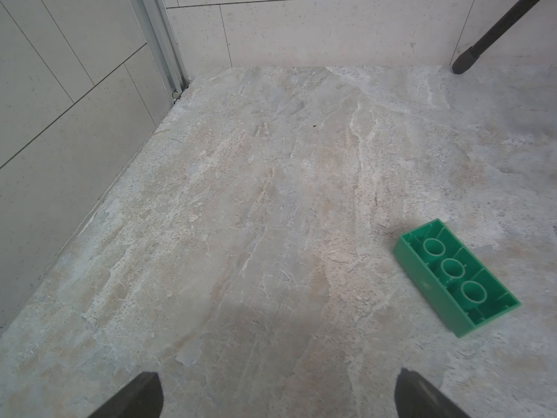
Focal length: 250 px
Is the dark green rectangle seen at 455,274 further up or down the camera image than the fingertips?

up

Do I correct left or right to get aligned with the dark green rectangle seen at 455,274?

right

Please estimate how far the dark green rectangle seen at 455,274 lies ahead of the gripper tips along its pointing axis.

approximately 6.3 centimetres

